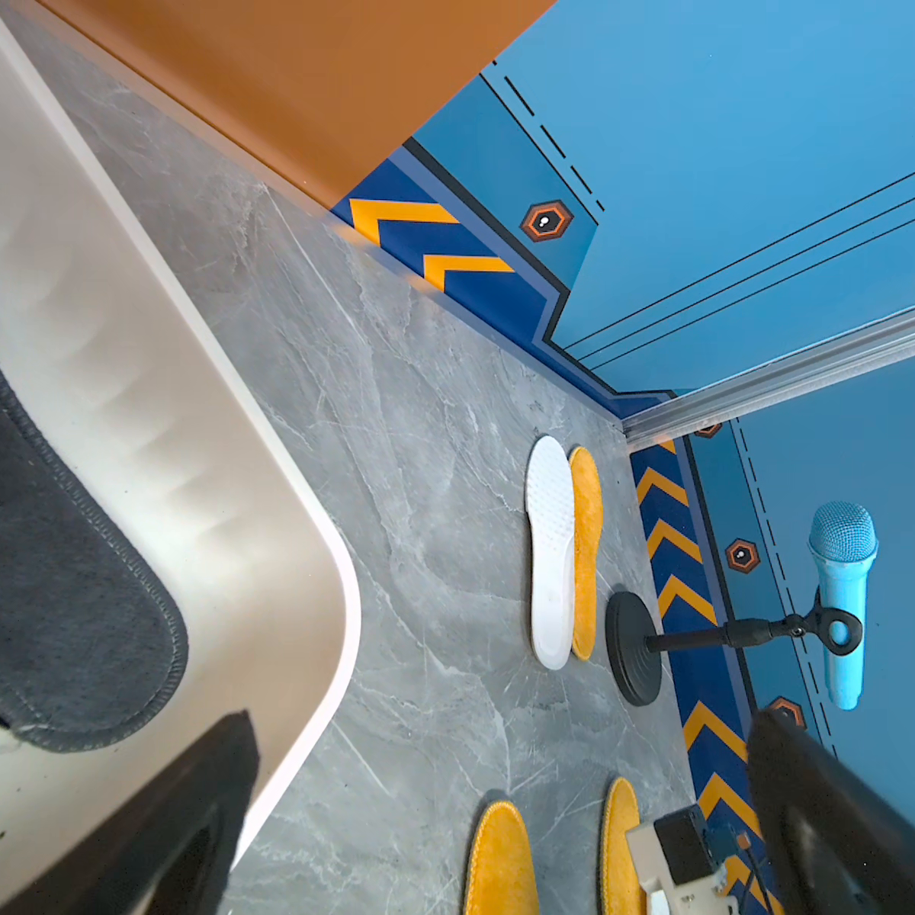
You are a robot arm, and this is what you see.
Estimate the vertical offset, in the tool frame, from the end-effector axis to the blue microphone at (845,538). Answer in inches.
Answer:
You'd move 6.1 inches down.
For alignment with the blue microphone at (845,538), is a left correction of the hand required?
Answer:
no
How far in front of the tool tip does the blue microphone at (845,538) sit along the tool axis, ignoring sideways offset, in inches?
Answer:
10.7 inches more.
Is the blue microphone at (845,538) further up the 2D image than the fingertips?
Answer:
Yes.
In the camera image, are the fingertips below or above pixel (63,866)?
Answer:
In the camera image, the fingertips are above pixel (63,866).
